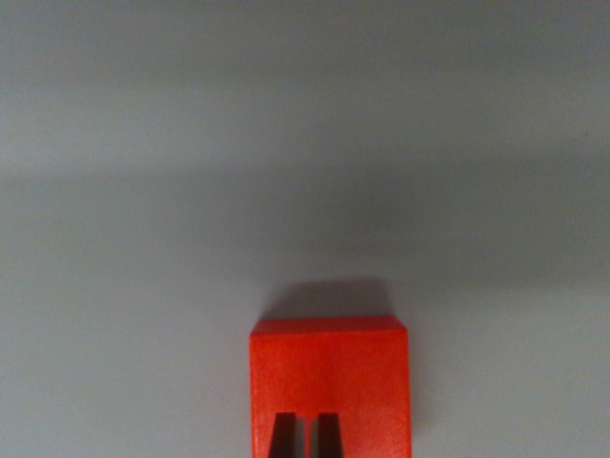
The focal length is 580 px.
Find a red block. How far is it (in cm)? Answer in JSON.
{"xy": [344, 366], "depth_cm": 16.3}
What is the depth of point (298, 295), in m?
0.18
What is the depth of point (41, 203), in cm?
17.9
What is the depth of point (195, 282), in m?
0.18
